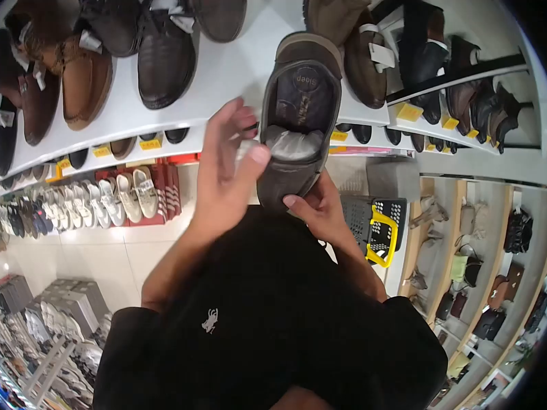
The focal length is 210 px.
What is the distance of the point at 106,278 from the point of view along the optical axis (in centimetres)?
126.3

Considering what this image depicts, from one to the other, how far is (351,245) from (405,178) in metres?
1.345

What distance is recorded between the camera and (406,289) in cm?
162.5

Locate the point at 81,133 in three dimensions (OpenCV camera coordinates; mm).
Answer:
(-357, -136, 251)

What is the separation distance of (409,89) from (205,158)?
41.9 cm

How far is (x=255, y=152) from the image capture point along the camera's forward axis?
183 mm

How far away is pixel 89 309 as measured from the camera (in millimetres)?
1001

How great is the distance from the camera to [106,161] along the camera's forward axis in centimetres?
58.4

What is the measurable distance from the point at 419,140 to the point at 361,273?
927mm

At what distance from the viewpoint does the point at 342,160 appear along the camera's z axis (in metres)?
1.576

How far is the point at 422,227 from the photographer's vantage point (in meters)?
1.511

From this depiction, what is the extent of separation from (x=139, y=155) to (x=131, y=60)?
438 millimetres

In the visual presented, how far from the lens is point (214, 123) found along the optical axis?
20.9 centimetres

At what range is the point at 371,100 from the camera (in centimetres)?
33.6

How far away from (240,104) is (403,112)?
0.387 meters

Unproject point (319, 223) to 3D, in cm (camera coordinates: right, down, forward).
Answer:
(7.0, 2.8, 31.0)

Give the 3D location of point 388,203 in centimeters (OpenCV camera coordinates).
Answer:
(85.6, -1.1, 138.5)

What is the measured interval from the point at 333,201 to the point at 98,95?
1.432 feet
